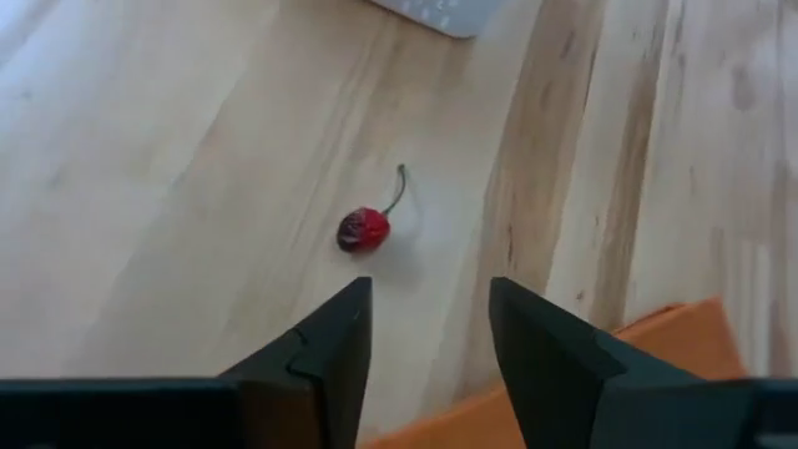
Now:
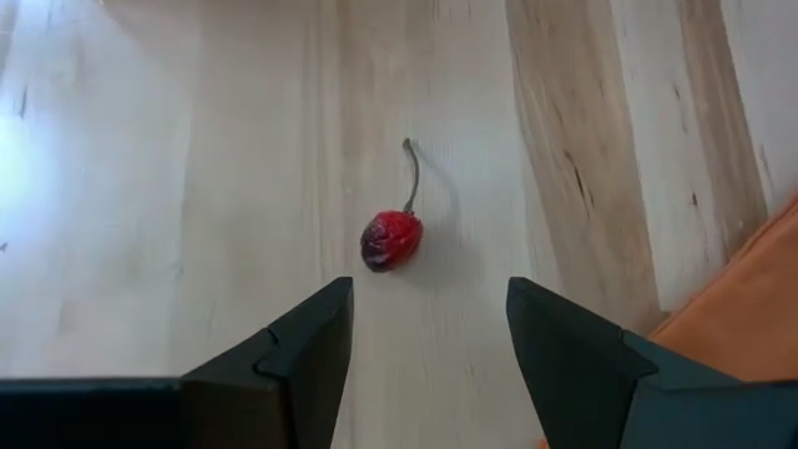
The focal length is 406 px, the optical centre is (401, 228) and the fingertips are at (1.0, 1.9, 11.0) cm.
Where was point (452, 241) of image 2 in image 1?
[408, 252]
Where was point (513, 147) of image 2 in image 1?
[474, 205]
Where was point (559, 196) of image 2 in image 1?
[492, 254]
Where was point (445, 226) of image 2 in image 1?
[406, 238]
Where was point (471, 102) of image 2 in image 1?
[458, 160]
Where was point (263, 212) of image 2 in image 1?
[270, 167]
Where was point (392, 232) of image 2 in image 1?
[368, 223]
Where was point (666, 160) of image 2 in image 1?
[572, 262]
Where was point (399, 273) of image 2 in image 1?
[359, 259]
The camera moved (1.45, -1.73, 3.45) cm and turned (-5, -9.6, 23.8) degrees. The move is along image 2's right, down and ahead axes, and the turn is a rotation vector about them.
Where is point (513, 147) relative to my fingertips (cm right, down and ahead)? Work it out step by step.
Same point in image 1: (474, 205)
Lens distortion: small
Without the rotation = (474, 205) rotated by (5, 9.6, -23.8) degrees = (522, 125)
Parallax in y = 125 - 147 = -22 px
Pixels from centre = 125 - 228 = -103 px
Depth = (focal length × move down - pixels from centre × move ahead) / parallax = (406 × (-1.73) - (-103) × 3.45) / (-22) = (-702.38 - (-355.35)) / (-22) = -347.03 / (-22) = 15.8 cm
Right of the camera = (x - centre x) × depth / focal length = (513 - 401) × 15.8 / 406 = 4.4 cm
Down from the camera = (y - centre y) × depth / focal length = (147 - 228) × 15.8 / 406 = -3.2 cm
Offset = (right, down, depth) - fingertips = (4.4, -3.2, 15.8) - (1.0, 1.9, 11.0) = (3.4, -5.1, 4.8) cm
Would the fingertips close on that exact spot? no
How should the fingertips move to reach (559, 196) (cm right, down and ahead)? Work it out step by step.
Same point in image 1: (492, 254)
Lens distortion: small
Without the rotation = (492, 254) rotated by (5, 9.6, -23.8) degrees = (561, 164)
Parallax in y = 164 - 196 = -32 px
Pixels from centre = 164 - 228 = -64 px
Depth = (focal length × move down - pixels from centre × move ahead) / parallax = (406 × (-1.73) - (-64) × 3.45) / (-32) = (-702.38 - (-220.8)) / (-32) = -481.58 / (-32) = 15.0 cm
Right of the camera = (x - centre x) × depth / focal length = (559 - 401) × 15.0 / 406 = 5.8 cm
Down from the camera = (y - centre y) × depth / focal length = (196 - 228) × 15.0 / 406 = -1.2 cm
Offset = (right, down, depth) - fingertips = (5.8, -1.2, 15.0) - (1.0, 1.9, 11.0) = (4.8, -3.1, 4.0) cm
Would the fingertips close on that exact spot? no
